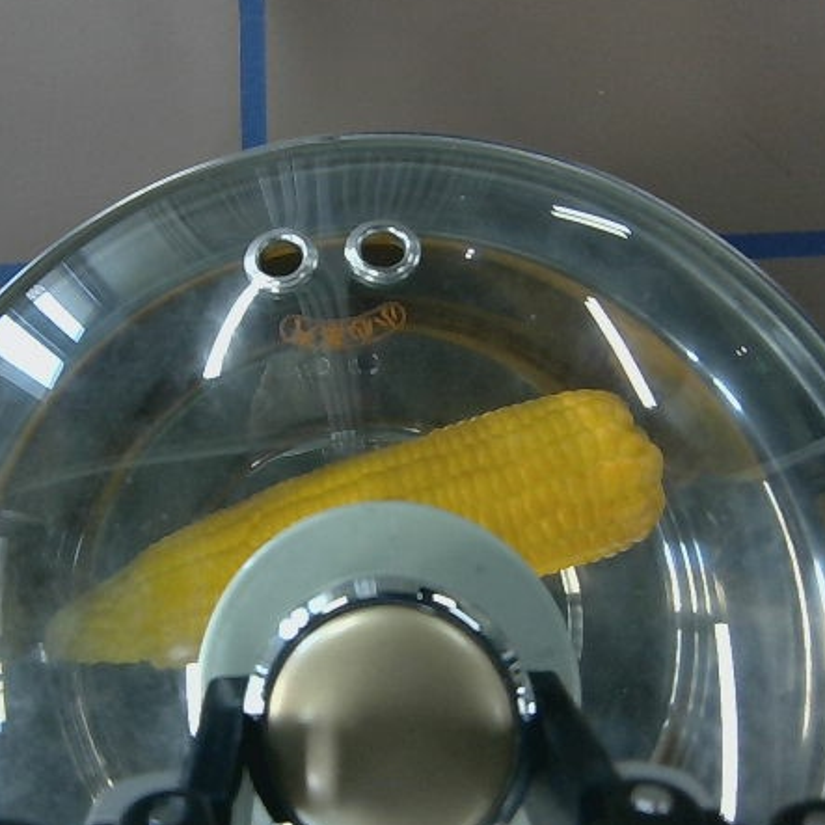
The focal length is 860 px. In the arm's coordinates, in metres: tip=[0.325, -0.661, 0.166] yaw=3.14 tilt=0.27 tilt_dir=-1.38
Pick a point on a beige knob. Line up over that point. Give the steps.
Beige knob: pixel (386, 710)
Going straight down, the gripper lands at: (382, 722)
Offset right in the picture ≈ 0.000 m
Offset up in the picture ≈ 0.007 m
Picture right, in the arm's axes = (cos(yaw), sin(yaw)) = (cos(3.14), sin(3.14)) = (-1.000, 0.002)
Picture up, in the arm's axes = (-sin(yaw), cos(yaw)) = (-0.002, -1.000)
Move = offset right × picture right + offset up × picture up = 0.000 × (-1.000, 0.002) + 0.007 × (-0.002, -1.000) = (0.000, -0.007) m
New position = tip + move = (0.325, -0.661) + (0.000, -0.007) = (0.325, -0.668) m
Distance to move = √(0.000² + (-0.007)²) = 0.007 m
Already lined up (within 0.02 m)? 0.007 < 0.02, so yes
